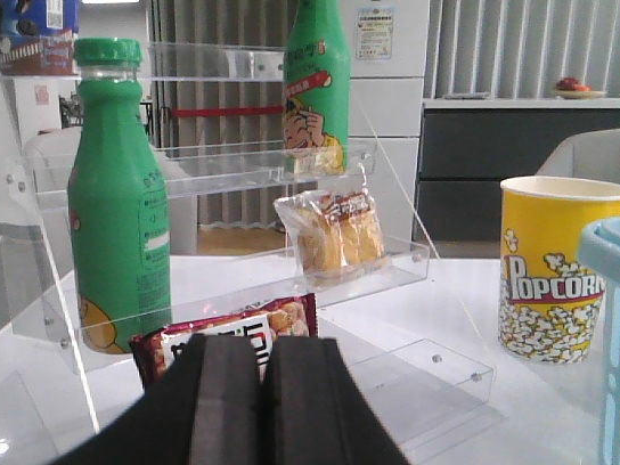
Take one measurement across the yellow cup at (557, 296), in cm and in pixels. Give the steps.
Real span ≈ 19.5 cm
Edge pixels: (553, 361), (565, 178)
Span in the image = sqrt((565 - 553)^2 + (361 - 178)^2) = 183 px
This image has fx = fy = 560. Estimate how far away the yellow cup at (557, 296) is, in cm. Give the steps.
Depth = focal length * real span / span in the image = 560 * 19.5 / 183 = 59.7 cm
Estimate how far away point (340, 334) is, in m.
0.66
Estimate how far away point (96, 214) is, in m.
0.36
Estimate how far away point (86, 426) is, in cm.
47.9
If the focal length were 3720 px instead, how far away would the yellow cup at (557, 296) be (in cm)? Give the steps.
Depth = focal length * real span / span in the image = 3720 * 19.5 / 183 = 396.4 cm
